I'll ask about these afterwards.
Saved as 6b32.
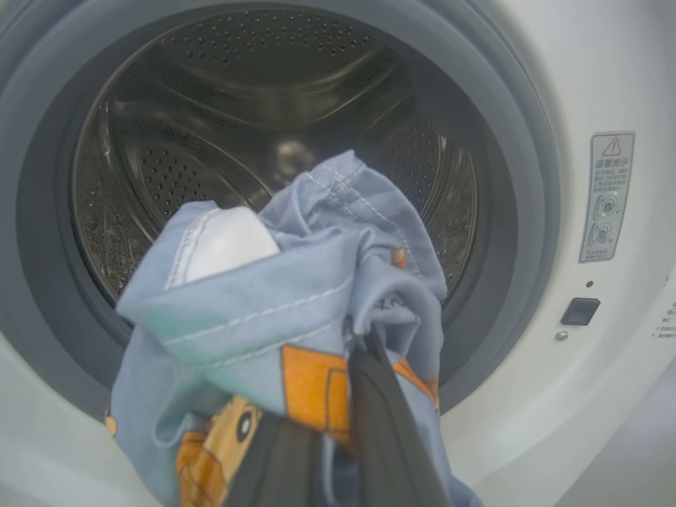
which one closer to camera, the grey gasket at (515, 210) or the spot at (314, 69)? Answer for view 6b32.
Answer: the grey gasket at (515, 210)
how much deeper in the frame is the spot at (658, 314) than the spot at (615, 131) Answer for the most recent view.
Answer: approx. 0.049 meters
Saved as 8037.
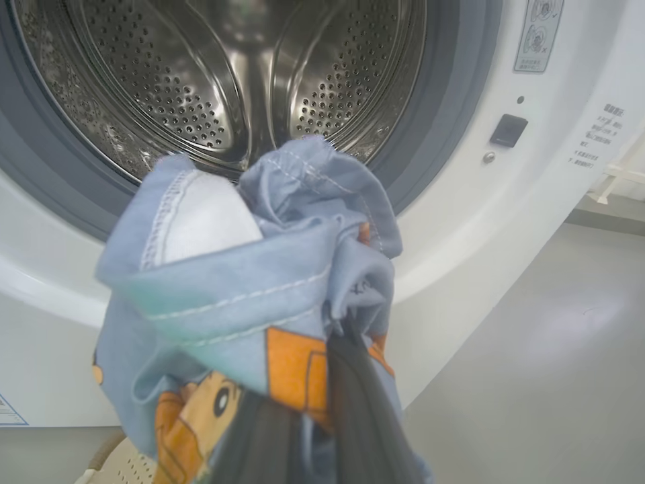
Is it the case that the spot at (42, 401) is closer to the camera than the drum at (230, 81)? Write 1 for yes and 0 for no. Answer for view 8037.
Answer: 1
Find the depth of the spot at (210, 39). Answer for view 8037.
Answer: approx. 0.417 meters
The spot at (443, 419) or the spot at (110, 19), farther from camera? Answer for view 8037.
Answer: the spot at (443, 419)
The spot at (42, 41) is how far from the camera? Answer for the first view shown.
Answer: approx. 0.115 meters
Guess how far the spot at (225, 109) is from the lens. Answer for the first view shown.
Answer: approx. 0.401 meters
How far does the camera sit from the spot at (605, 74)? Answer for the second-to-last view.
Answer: approx. 0.145 meters
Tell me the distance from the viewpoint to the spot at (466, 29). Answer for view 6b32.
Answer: approx. 0.130 meters
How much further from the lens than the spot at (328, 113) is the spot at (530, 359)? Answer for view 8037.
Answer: approx. 0.164 meters
